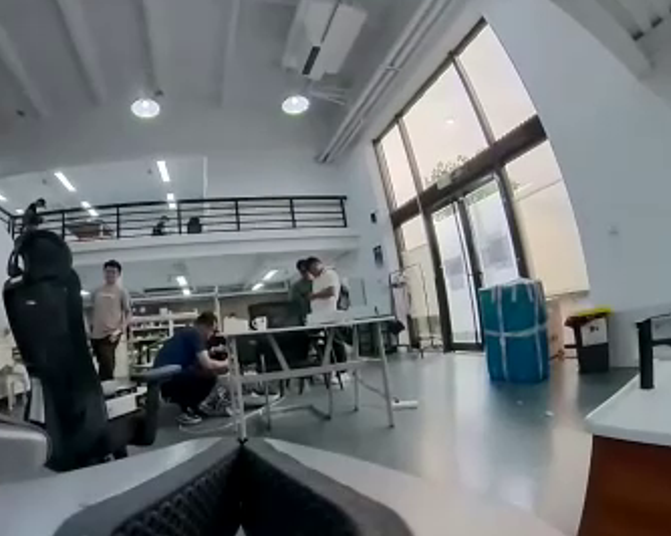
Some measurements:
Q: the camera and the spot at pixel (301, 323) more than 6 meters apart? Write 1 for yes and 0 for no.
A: 0
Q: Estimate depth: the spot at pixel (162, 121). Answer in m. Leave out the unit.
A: 5.91
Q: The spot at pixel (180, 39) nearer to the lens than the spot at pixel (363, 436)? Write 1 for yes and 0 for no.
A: 0
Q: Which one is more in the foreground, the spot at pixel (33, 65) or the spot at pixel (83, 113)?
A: spot at pixel (33, 65)
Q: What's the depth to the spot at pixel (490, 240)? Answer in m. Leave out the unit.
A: 4.33
